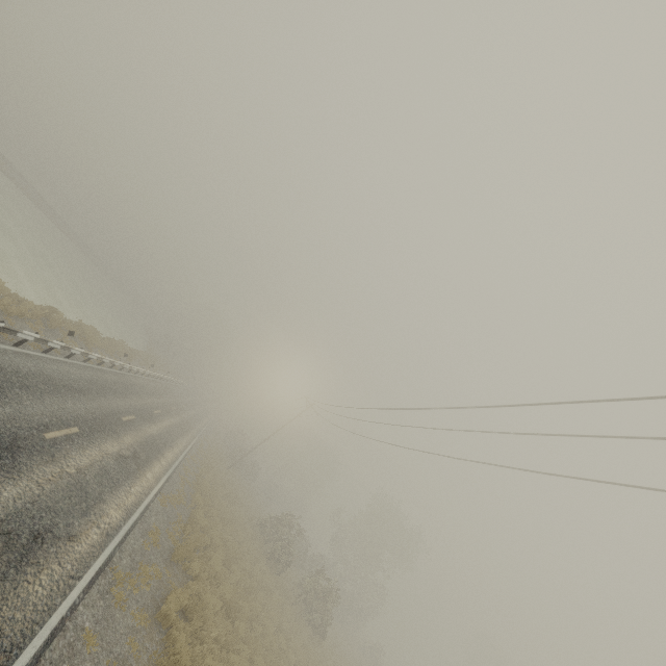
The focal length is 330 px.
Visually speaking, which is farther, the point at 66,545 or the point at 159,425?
the point at 159,425

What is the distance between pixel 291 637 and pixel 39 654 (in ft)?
52.4

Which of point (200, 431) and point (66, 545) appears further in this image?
point (200, 431)

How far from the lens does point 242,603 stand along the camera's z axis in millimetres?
14352

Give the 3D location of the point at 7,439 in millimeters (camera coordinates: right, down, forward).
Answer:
(-7927, 2600, 8117)

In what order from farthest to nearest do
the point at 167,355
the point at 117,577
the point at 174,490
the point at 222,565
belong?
the point at 167,355 > the point at 174,490 > the point at 222,565 > the point at 117,577

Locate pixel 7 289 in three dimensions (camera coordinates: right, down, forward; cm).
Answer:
(-1469, -195, 1504)

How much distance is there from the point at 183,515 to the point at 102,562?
333 inches

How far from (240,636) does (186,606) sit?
416 centimetres

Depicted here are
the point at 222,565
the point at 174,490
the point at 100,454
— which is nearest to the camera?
the point at 100,454

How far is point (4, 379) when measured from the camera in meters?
9.80

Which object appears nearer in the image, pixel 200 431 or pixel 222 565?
pixel 222 565

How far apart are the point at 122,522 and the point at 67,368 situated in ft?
26.3

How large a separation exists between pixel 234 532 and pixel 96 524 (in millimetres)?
14572

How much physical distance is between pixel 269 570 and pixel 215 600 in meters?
12.5

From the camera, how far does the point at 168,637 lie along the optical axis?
8.97m

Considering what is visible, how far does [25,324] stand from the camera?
1454 centimetres

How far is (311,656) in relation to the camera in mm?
18562
